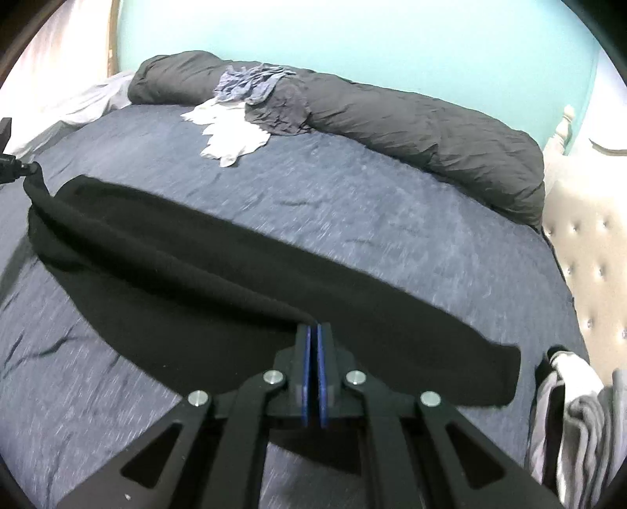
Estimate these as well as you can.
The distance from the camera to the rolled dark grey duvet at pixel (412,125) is 57.5cm.
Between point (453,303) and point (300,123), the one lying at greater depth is point (300,123).
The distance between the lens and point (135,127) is 57.3cm.
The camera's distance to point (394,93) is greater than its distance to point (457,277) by 22.5cm.
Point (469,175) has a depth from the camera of 55.8cm.
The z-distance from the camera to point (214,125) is 57.8cm.
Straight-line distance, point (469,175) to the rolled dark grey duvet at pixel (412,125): 22.3cm.
